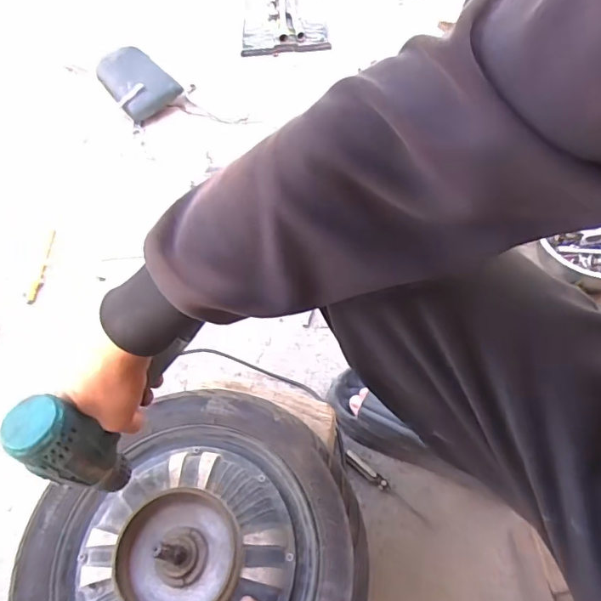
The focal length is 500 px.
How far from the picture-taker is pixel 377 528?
644 mm

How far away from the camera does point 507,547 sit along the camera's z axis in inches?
24.49

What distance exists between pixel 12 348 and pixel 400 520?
0.652 metres

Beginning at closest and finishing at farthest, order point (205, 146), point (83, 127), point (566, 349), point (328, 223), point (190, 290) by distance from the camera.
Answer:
point (328, 223) → point (190, 290) → point (566, 349) → point (205, 146) → point (83, 127)

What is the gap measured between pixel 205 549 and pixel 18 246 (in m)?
0.799

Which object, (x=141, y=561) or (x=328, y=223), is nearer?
(x=328, y=223)

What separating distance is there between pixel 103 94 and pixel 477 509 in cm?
114.1

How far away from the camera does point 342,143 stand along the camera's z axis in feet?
0.863

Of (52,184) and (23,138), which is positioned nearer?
(52,184)

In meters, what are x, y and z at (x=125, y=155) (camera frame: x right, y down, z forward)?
(-0.379, -0.313, 1.077)

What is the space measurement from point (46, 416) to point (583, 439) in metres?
0.395

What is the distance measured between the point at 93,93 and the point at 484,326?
1152 millimetres

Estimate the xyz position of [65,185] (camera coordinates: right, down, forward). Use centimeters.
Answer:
(-51.9, -25.4, 110.2)

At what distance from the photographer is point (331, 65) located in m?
1.263

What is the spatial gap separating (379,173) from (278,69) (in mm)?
1118

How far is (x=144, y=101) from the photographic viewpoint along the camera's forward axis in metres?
1.082

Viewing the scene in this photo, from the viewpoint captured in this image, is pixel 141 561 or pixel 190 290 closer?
pixel 190 290

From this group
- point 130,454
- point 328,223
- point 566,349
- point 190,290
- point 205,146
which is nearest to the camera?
point 328,223

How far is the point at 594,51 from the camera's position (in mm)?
184

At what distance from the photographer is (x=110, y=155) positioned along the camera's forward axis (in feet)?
3.589

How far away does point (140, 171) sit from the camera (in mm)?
1047

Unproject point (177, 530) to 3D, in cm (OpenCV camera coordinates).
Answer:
(-12.2, 22.8, 49.4)

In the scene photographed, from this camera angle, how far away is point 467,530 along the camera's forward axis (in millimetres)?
637
